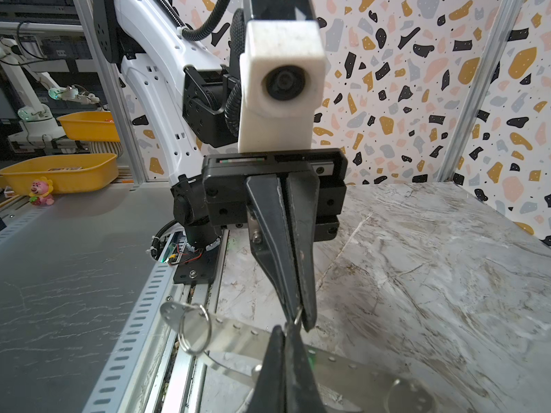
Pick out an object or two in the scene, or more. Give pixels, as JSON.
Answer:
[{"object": "larger wire ring", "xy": [194, 331]}]

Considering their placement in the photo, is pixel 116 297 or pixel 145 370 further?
pixel 116 297

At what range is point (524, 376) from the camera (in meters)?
0.286

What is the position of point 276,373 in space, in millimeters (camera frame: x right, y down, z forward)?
(1, 46, 69)

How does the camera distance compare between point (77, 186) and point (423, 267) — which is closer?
point (423, 267)

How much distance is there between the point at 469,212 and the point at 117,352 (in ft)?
2.616

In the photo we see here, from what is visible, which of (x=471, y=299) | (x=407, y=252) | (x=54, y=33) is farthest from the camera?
(x=54, y=33)

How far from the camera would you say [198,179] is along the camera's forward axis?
408 mm

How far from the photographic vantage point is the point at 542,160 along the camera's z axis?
51.9 cm

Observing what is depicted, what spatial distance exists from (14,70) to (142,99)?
3.158 ft

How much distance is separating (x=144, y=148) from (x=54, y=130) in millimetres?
616

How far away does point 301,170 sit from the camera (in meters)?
0.148

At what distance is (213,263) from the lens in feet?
1.456

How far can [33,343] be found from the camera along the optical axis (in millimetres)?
334

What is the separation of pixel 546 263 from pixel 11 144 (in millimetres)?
1747

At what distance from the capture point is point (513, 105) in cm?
57.6

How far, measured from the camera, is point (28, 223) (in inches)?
22.09

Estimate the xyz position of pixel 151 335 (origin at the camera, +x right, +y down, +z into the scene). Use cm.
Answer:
(-17.7, 17.3, 34.1)
